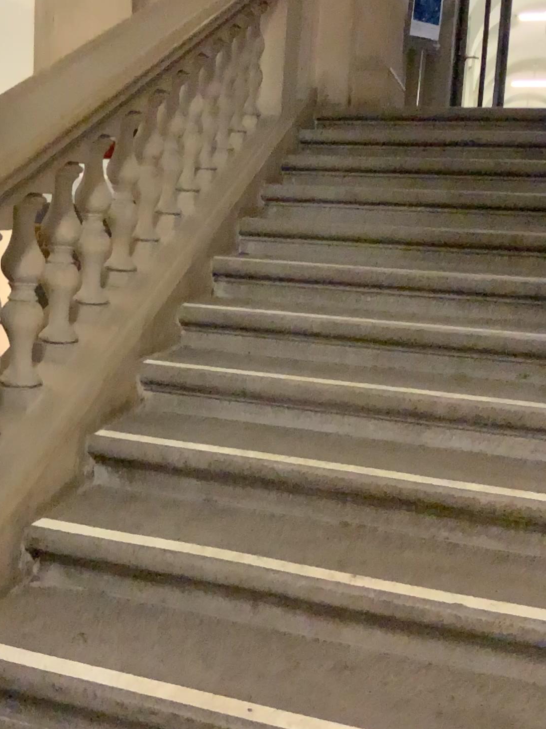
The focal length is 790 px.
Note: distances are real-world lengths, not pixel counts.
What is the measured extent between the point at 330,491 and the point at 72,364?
857 millimetres

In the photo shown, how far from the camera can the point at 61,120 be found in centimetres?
207

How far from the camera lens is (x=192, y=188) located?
127 inches

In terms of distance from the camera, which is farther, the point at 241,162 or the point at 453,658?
the point at 241,162

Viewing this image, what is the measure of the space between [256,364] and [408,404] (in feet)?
1.74

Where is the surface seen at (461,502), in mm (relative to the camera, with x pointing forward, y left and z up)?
(2050, -478, -349)

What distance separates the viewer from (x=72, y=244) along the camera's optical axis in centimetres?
242

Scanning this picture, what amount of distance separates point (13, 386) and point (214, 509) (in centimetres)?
67

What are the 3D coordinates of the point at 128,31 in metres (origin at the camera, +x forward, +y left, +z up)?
(2.80, 0.52, 1.20)

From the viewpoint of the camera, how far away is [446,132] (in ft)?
13.4

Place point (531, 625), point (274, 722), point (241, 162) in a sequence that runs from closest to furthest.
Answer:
point (274, 722) < point (531, 625) < point (241, 162)

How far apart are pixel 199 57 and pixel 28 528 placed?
6.53 ft

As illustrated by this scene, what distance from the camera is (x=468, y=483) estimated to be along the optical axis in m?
2.08

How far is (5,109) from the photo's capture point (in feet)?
7.14

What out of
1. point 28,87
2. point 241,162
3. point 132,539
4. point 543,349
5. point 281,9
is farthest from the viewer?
point 281,9

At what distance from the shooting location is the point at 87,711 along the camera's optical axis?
172 cm

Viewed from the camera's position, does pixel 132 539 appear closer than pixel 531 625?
No

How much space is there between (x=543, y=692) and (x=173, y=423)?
126 centimetres

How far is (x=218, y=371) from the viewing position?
8.44 ft

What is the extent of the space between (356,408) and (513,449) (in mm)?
475

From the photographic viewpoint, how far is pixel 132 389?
2.57m

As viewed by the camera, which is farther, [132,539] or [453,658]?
[132,539]

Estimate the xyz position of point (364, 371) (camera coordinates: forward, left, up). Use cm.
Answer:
(255, -29, -2)
